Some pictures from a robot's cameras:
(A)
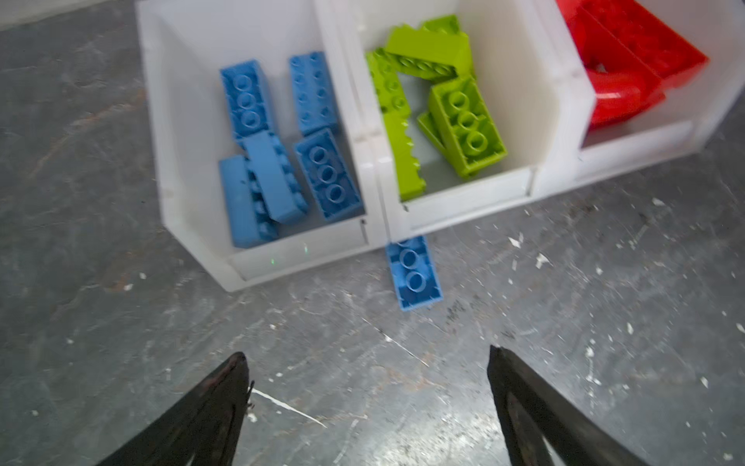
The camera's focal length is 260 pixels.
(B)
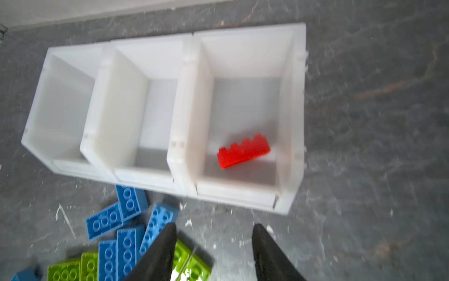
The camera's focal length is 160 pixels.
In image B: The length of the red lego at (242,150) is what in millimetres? 63
